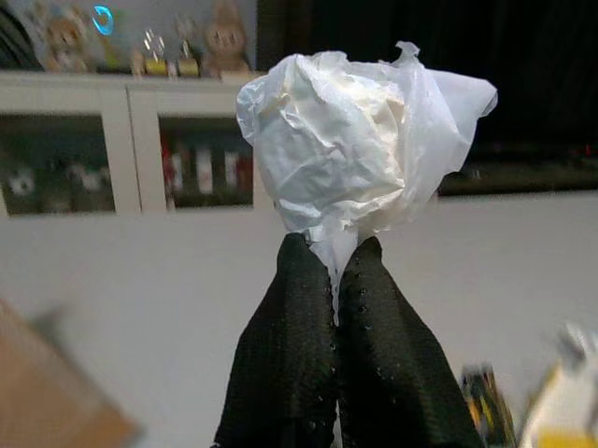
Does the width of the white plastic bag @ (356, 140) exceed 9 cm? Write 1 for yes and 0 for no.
0
